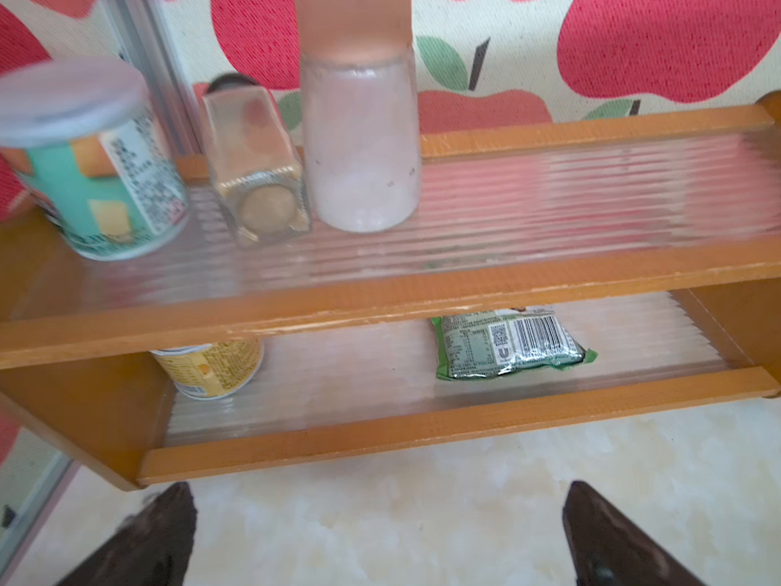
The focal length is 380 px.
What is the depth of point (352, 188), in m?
0.185
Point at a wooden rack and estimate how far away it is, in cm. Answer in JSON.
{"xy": [37, 324], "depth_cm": 16.3}
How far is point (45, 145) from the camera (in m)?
0.152
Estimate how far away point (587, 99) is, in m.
0.379
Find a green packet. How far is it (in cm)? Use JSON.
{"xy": [498, 343], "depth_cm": 29.5}
